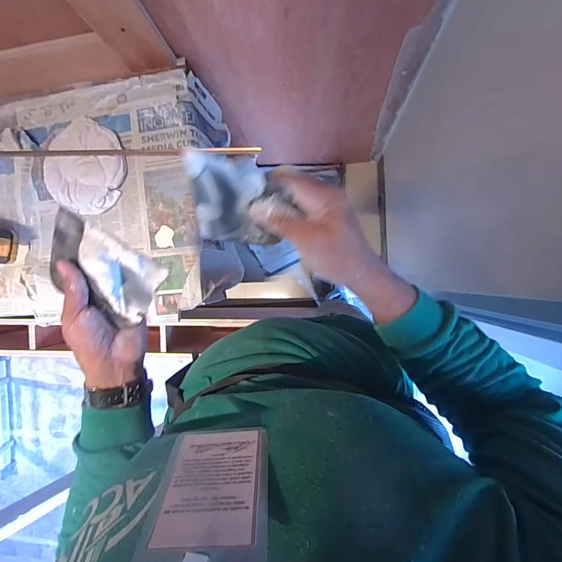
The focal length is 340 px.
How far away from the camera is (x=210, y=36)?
0.659 metres

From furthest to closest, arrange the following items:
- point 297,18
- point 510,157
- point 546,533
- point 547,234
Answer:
point 297,18
point 510,157
point 547,234
point 546,533

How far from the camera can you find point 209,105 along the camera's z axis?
823mm

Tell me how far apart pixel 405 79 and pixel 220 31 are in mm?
482

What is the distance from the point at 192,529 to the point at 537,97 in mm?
692

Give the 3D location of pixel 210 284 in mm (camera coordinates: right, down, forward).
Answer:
(-161, 8, 748)

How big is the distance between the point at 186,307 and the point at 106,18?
540 millimetres

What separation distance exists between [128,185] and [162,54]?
0.895 feet

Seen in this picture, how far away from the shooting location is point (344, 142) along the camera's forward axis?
1.223 metres

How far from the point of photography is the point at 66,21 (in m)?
0.601

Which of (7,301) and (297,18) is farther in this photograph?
(7,301)

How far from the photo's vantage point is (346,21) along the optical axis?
26.08 inches

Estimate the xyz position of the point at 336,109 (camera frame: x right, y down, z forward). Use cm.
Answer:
(15.8, -49.8, 99.5)

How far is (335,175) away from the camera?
138.9 cm

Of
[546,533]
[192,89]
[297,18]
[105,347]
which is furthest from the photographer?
[192,89]

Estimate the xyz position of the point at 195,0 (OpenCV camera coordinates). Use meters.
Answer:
(-0.149, -0.480, 0.579)

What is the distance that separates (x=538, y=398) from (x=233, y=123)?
985 mm

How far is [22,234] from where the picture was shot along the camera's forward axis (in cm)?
76.5

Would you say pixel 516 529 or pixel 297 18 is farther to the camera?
pixel 297 18

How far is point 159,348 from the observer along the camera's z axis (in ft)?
3.415

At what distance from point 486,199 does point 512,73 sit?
0.195 metres

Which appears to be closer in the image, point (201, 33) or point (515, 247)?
point (515, 247)

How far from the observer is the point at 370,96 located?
0.938 m
